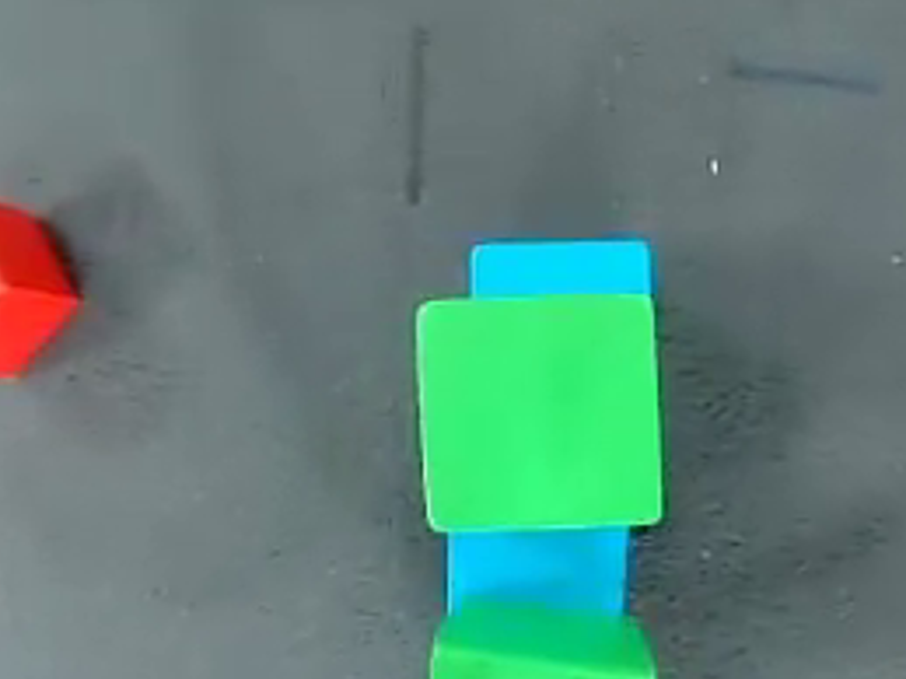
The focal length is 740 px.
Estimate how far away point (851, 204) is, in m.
0.148
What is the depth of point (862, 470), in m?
0.151
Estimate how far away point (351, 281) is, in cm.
15.1
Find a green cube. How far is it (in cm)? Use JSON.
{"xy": [536, 390], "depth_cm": 9.2}
